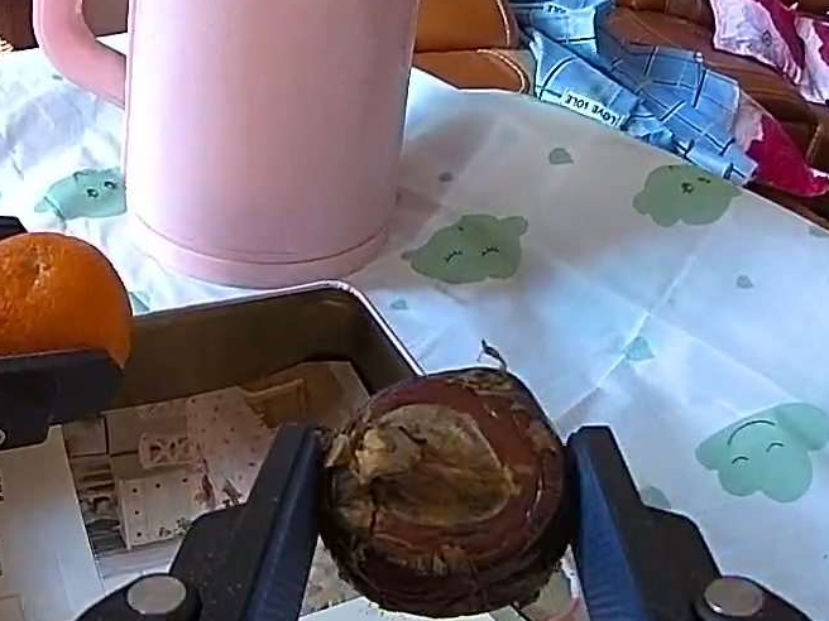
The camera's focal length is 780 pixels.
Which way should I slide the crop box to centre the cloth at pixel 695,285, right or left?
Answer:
right
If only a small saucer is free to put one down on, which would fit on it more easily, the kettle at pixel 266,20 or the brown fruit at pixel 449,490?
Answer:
the brown fruit
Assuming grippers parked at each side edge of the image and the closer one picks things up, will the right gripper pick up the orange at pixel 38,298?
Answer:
no
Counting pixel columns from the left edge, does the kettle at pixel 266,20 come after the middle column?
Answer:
no
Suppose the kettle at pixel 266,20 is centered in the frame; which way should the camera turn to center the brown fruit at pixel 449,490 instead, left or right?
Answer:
right
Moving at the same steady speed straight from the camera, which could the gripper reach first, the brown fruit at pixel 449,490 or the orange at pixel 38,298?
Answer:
the brown fruit
